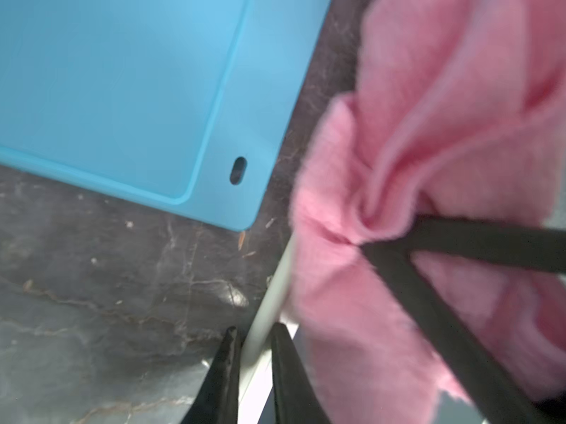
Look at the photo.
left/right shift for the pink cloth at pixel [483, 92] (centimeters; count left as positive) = -6.1
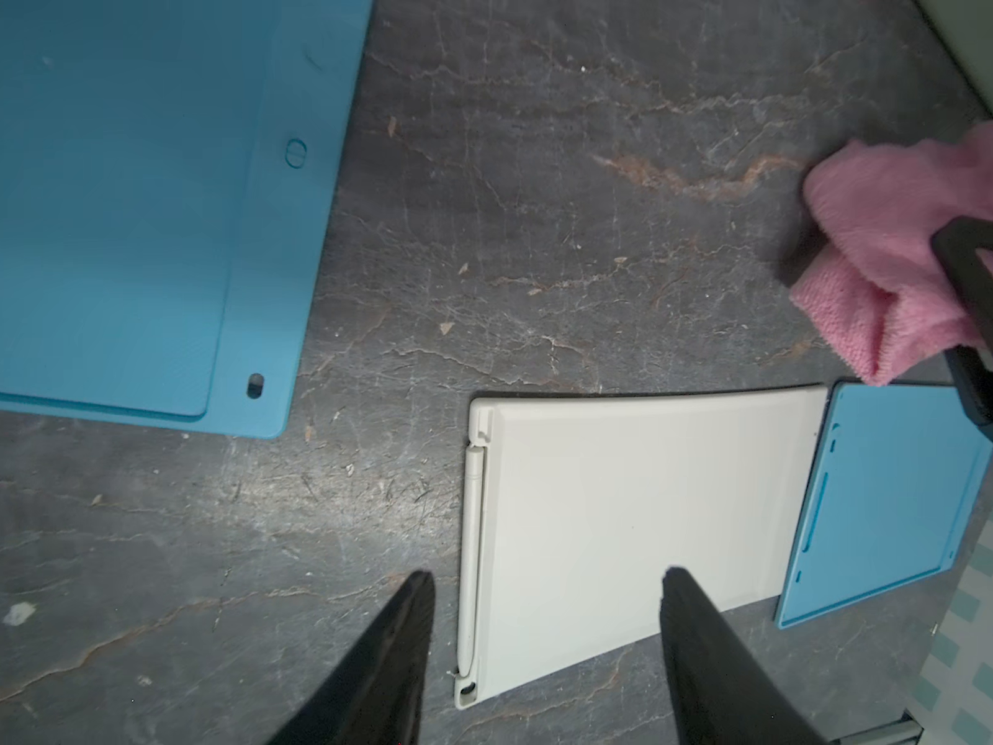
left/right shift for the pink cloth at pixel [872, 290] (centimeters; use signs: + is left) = -16.8
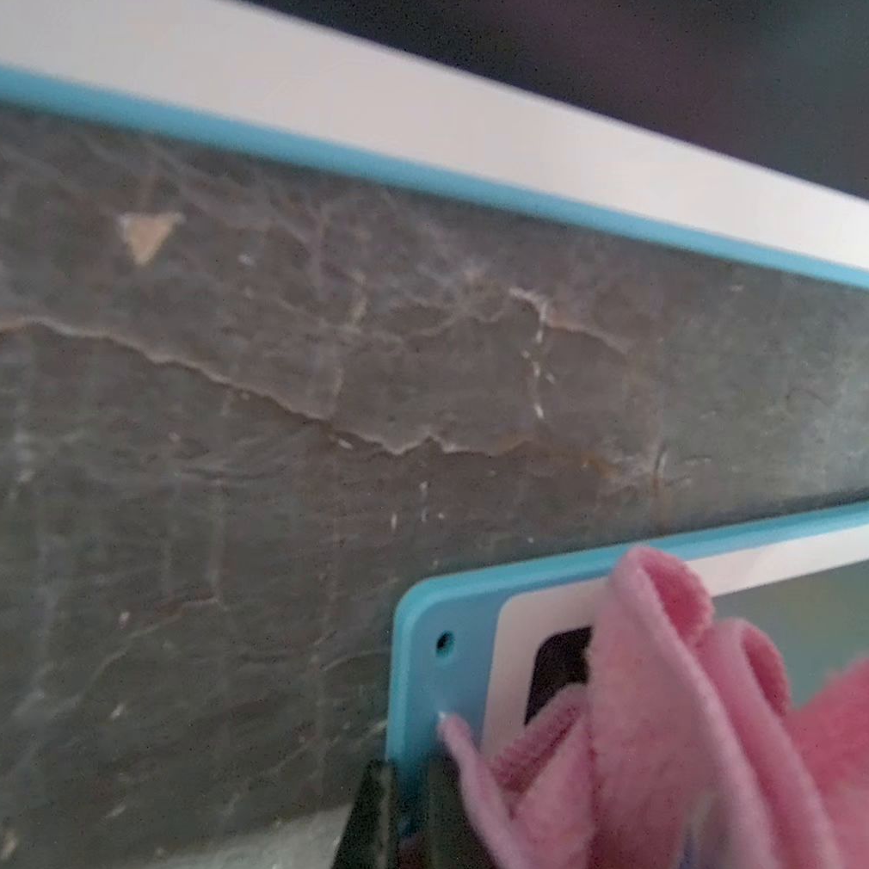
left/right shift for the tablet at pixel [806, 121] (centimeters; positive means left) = -5.8
